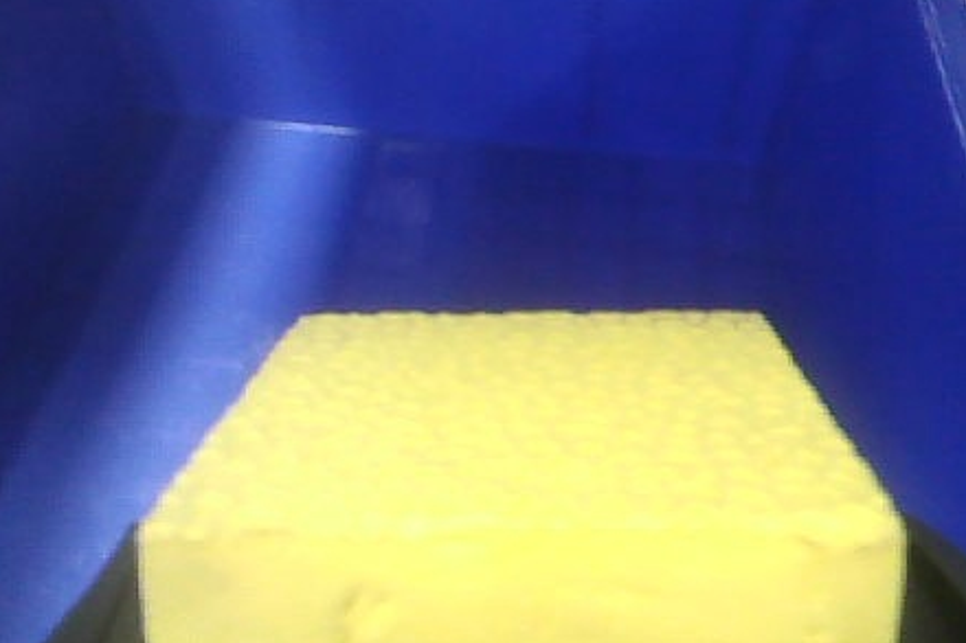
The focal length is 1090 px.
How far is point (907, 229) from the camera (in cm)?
32.9
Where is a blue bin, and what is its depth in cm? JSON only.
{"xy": [181, 77], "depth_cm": 52.7}
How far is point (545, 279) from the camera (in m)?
0.481
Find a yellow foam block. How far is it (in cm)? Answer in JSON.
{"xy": [512, 587], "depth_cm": 7.9}
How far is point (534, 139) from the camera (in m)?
0.537
